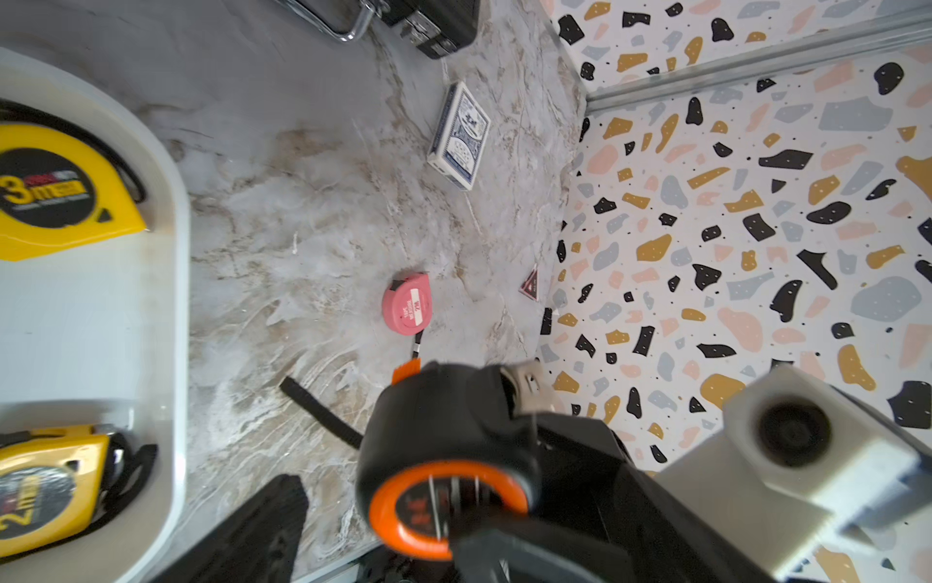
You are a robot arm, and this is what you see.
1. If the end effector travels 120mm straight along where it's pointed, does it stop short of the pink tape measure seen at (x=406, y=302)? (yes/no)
Yes
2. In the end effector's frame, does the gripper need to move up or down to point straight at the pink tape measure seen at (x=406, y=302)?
Down
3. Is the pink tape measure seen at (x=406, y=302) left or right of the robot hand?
left
